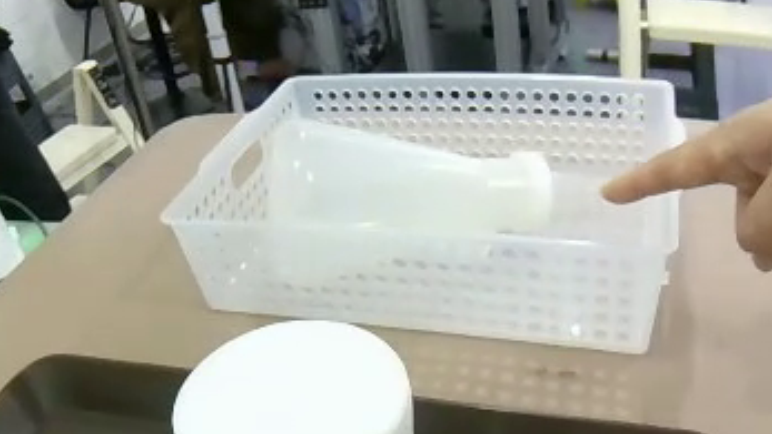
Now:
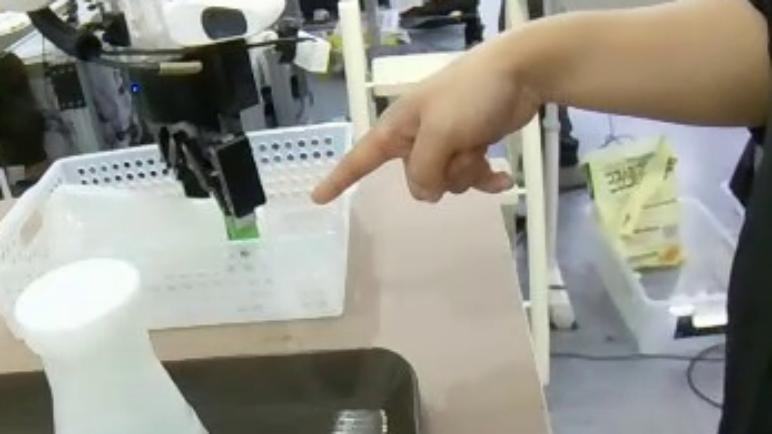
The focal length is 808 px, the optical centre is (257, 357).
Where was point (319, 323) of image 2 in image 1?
[613, 360]
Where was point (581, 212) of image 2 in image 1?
out of view
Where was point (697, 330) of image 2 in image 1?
out of view
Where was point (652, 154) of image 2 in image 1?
out of view
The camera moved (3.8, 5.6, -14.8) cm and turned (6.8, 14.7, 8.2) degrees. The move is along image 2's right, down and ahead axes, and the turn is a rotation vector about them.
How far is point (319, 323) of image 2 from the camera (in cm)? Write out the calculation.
In image 1: (613, 360)
Lens distortion: too large to triangulate
Estimated depth ~ 57.9 cm
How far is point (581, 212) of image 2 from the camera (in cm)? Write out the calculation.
In image 1: out of view, so can't triangulate
Estimated depth ~ 240.3 cm
